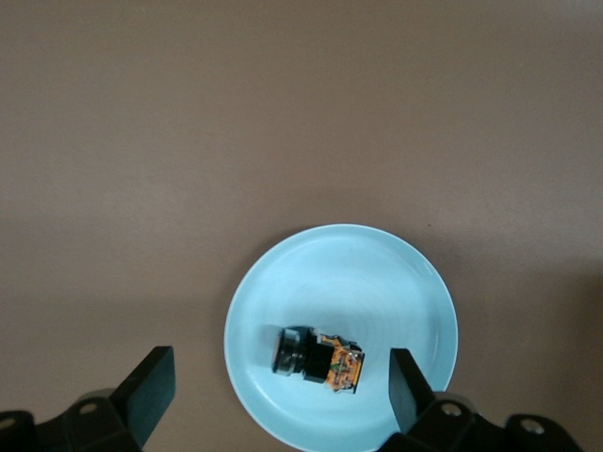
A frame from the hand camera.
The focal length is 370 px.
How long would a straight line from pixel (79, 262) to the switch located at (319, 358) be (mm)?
~207 millimetres

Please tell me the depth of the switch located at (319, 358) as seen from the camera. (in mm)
~276 millimetres

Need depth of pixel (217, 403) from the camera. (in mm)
~304 millimetres

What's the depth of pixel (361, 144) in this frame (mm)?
~305 millimetres

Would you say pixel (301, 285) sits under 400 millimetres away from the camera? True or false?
true

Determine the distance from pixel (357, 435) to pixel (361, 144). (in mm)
~241 millimetres

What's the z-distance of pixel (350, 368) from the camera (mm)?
~280 millimetres

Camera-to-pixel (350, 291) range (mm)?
~304 millimetres

